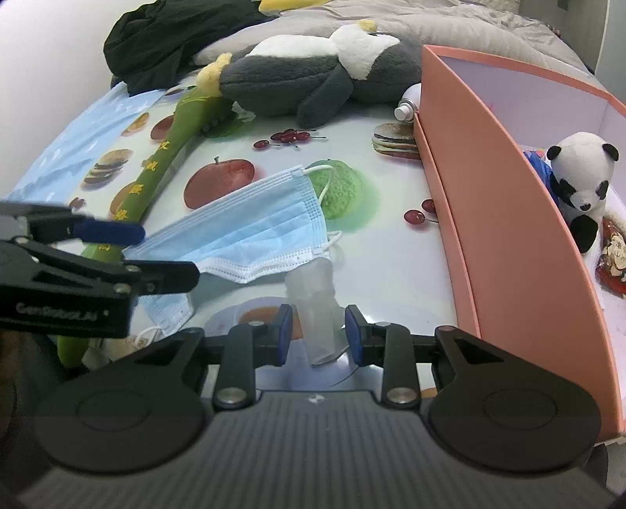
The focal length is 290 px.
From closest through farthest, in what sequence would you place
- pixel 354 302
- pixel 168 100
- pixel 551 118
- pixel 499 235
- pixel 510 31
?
pixel 499 235 → pixel 354 302 → pixel 551 118 → pixel 168 100 → pixel 510 31

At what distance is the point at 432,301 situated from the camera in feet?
0.65

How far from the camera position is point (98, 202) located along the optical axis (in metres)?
0.32

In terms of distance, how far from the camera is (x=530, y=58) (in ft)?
1.45

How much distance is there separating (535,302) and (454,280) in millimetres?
104

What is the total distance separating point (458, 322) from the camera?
0.18 meters

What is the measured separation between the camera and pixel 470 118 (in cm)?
15.8

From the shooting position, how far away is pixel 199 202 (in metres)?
0.29

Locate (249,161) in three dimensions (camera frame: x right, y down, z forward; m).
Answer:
(-0.082, -0.096, 0.327)

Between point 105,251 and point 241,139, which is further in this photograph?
point 241,139

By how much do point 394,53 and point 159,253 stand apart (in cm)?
35.6

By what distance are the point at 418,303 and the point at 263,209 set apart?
0.14 m

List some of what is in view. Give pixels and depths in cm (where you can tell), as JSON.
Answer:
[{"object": "small panda plush", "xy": [580, 184]}, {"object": "white bottle", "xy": [409, 103], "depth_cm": 31.9}, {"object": "salmon box", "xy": [508, 203], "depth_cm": 11.9}, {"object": "long green plush", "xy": [164, 156], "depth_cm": 30.8}]

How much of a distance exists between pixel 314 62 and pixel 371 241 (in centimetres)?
24.6

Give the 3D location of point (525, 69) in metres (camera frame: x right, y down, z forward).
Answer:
(0.245, -0.206, 0.232)

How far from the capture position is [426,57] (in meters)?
0.24

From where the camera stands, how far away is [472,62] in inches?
9.58

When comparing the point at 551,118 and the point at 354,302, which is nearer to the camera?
the point at 354,302
